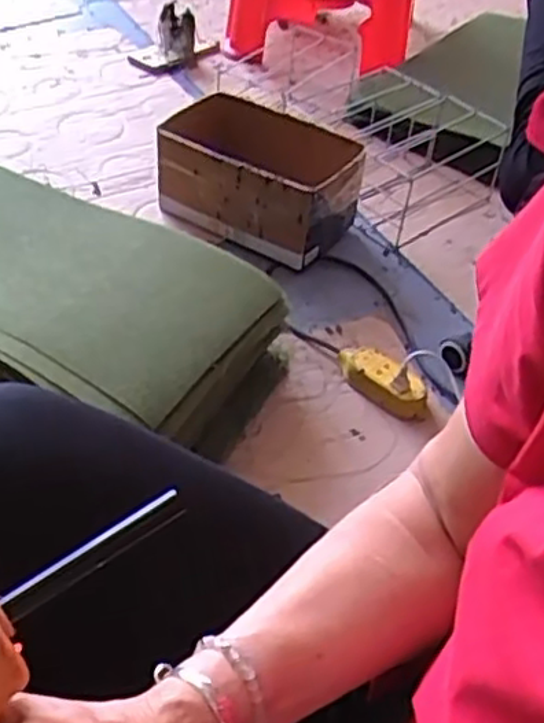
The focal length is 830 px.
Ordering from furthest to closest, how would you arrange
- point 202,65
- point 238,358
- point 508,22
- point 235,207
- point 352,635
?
point 508,22, point 202,65, point 235,207, point 238,358, point 352,635

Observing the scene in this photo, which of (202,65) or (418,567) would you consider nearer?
(418,567)

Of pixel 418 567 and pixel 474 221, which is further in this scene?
pixel 474 221

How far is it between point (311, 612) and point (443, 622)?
7.0 centimetres

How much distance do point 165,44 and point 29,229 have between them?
839mm

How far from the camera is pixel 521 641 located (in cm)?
28.7

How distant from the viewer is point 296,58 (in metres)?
1.65

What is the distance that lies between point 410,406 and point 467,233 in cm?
45.0

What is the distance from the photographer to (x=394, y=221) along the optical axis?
4.578 feet

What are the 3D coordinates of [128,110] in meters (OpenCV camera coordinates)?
(-0.269, -0.465, 1.572)

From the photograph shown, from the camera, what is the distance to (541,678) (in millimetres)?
275

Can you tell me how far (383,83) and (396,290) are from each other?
0.48 m

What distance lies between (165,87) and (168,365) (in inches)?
35.63

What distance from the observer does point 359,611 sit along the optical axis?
0.40 meters

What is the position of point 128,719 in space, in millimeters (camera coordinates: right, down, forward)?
(-60, 149, 333)

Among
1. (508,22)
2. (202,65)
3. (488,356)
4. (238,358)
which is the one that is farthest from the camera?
(508,22)

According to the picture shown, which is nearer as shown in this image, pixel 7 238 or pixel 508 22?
pixel 7 238

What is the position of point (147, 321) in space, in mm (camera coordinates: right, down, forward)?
(-146, -45, 967)

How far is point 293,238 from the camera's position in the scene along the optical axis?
1240 mm

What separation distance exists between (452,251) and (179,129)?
471 millimetres

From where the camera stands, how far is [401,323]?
4.033 feet

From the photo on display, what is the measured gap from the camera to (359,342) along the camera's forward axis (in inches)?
45.71

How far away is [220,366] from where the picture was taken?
95.2 centimetres
